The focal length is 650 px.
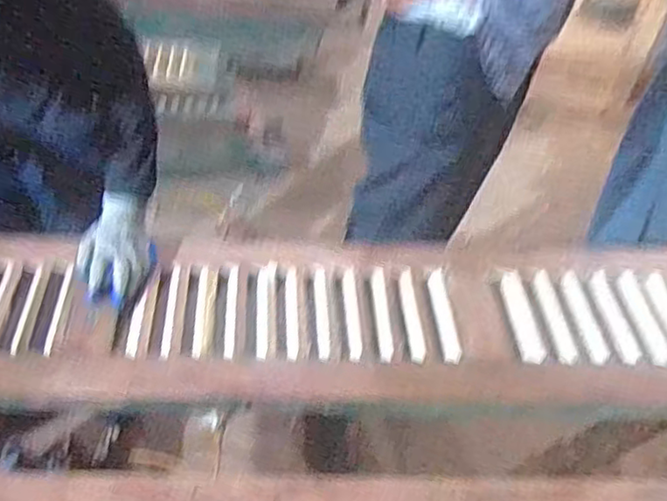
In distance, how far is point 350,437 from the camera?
0.766 metres

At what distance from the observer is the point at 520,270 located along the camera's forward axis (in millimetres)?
981

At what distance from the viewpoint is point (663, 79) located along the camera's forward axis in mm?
1573

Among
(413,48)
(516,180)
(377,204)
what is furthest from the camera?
(516,180)

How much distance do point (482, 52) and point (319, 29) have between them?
1809mm

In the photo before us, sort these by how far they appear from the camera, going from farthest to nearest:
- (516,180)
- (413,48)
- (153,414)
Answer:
(516,180), (413,48), (153,414)

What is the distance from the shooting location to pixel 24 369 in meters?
0.758

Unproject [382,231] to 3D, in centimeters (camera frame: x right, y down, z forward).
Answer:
(7.8, -2.8, 114.3)

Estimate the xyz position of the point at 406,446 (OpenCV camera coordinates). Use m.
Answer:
(0.085, 0.235, 0.768)

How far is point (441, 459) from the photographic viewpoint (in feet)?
2.501

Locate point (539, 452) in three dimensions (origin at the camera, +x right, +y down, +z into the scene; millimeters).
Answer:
(237, 237, 766)

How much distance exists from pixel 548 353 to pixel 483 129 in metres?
0.383

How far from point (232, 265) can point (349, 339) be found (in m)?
0.201

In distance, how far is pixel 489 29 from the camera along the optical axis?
0.965 m

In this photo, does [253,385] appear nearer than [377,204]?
Yes

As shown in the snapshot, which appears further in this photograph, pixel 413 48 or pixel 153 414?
pixel 413 48

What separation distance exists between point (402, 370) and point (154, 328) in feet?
1.063

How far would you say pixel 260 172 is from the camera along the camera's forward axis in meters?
2.201

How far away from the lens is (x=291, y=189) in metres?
2.218

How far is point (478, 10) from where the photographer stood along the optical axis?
943 mm

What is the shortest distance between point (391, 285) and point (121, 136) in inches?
16.78

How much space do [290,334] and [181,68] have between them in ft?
4.919
